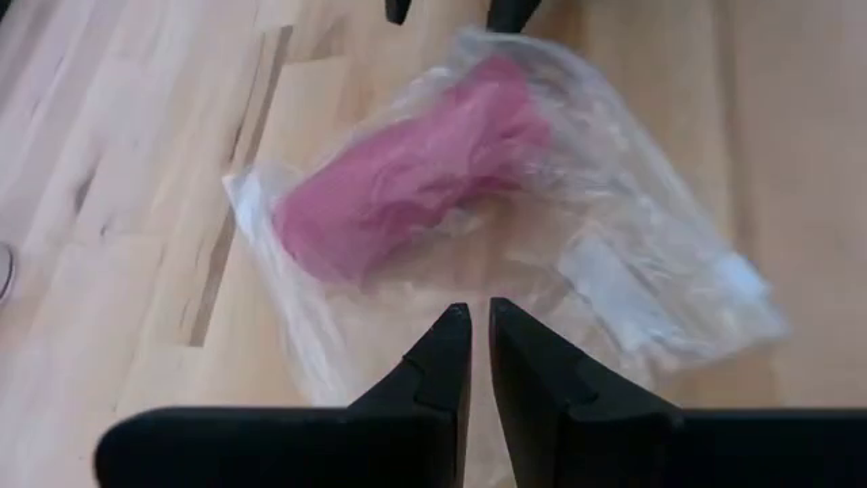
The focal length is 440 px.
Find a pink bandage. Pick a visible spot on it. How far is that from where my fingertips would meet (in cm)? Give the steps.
Where the fingertips would meet: at (477, 325), depth ≈ 11.0 cm
Pink bandage: at (408, 178), depth ≈ 17.5 cm
Ahead = object depth − fingertip depth = 17.5 − 11.0 = 6.5 cm
Right of the fingertips ≈ -2.1 cm
Down from the fingertips ≈ -4.7 cm
Straight-line distance = √(ahead² + right² + down²) = √(6.5² + (-2.1)² + (-4.7)²) = 8.3 cm
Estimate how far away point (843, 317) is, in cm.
13.9
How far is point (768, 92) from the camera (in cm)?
17.0
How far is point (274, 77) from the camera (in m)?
0.264
